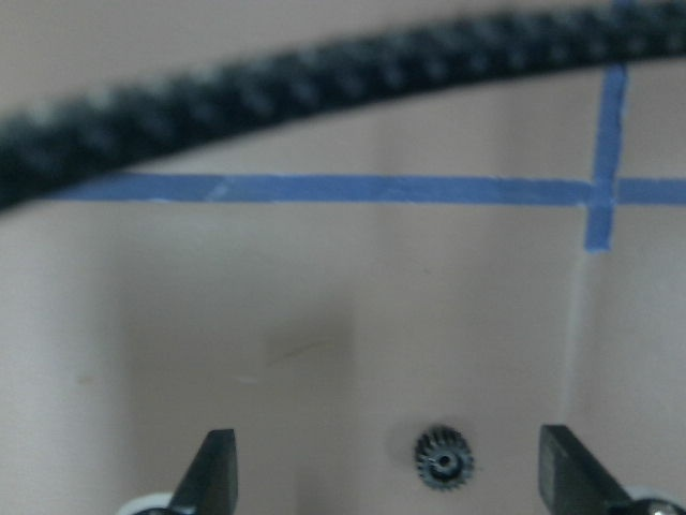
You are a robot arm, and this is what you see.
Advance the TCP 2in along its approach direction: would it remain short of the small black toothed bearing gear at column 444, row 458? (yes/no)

no

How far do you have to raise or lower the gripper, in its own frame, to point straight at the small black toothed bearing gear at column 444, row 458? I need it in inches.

down: 0.9in

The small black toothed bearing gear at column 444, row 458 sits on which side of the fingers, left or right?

right

